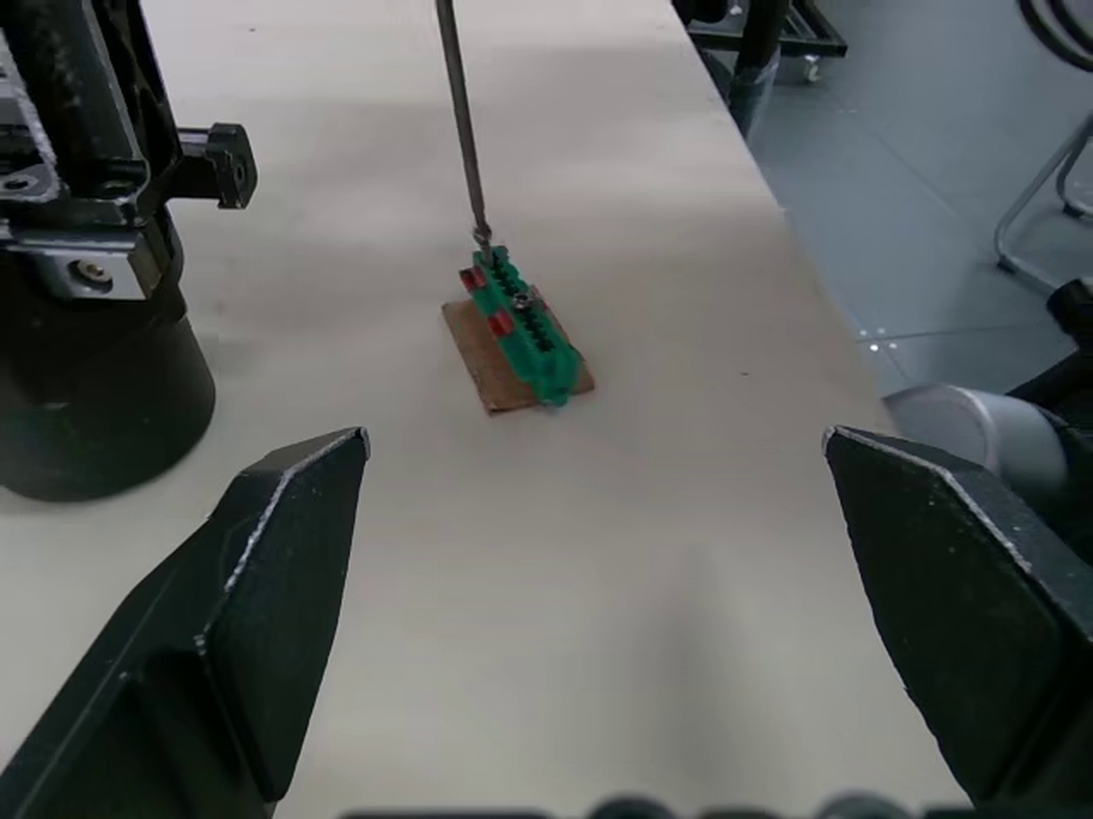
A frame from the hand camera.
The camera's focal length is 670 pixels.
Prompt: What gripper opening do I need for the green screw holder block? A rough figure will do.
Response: Approximately 14 mm.

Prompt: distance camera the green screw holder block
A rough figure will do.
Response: 155 mm from the camera.

